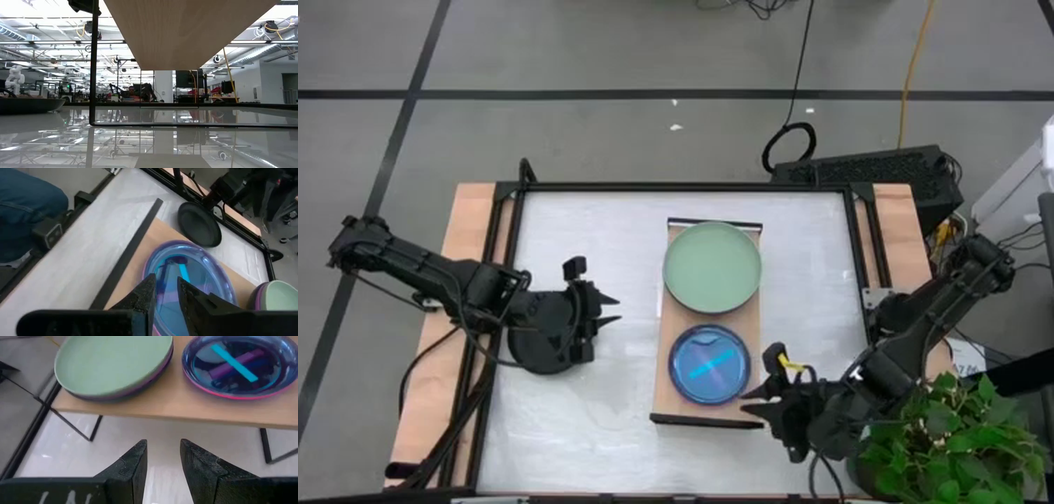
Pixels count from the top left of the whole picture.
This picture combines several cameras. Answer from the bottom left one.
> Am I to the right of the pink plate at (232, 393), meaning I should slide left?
no
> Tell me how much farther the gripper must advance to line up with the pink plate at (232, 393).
10.8 cm
